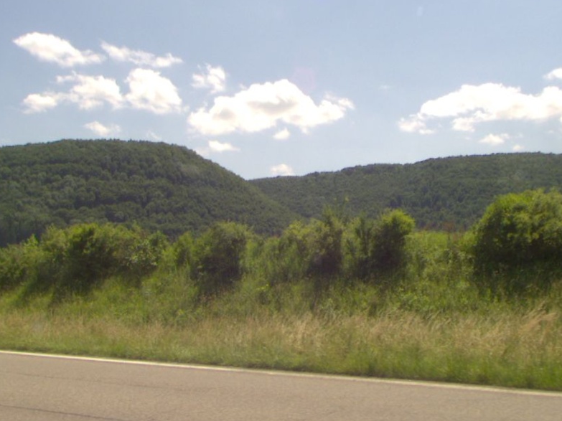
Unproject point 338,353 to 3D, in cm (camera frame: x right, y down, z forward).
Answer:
(108, 260, 1318)

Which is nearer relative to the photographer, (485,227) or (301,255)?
(485,227)

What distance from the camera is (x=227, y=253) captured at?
33.6m

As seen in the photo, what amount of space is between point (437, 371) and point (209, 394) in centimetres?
431

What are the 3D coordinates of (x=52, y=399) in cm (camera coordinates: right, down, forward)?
(-317, 251, 946)

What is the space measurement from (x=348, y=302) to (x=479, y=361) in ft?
53.5

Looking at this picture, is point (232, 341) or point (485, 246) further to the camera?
point (485, 246)

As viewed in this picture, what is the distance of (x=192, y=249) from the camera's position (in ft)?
116

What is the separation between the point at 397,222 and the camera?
2987 cm

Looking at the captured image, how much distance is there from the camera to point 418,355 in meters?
13.0

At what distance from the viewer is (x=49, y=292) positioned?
126 ft

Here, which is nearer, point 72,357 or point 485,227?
point 72,357

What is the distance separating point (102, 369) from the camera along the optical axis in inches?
544

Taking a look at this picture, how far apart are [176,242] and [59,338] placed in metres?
18.7

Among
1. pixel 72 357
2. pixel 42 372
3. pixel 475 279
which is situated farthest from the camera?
pixel 475 279

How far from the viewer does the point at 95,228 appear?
1536 inches

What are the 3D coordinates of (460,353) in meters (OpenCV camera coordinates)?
(3.08, 2.36, 12.06)

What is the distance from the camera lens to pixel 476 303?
86.1 ft

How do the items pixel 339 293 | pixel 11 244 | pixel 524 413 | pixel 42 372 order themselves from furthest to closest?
pixel 11 244, pixel 339 293, pixel 42 372, pixel 524 413

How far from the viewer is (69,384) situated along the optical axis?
37.3ft

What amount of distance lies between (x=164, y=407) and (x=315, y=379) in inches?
158

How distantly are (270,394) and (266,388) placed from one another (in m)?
0.63

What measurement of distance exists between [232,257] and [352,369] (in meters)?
21.5
